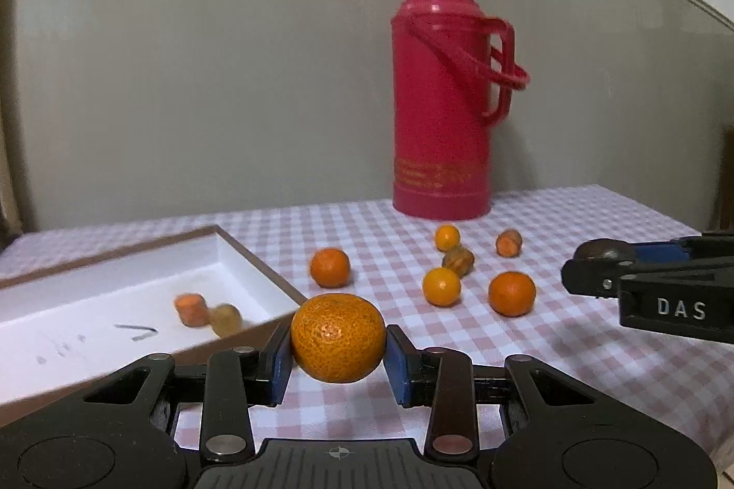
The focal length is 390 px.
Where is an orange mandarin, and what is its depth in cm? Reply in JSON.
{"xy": [338, 337], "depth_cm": 13.3}
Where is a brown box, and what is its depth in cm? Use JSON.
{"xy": [56, 353], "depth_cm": 25.8}
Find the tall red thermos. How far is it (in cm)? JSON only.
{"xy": [446, 101], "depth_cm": 47.3}
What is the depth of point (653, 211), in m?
0.532
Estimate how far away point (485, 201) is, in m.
0.542
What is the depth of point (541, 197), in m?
0.622
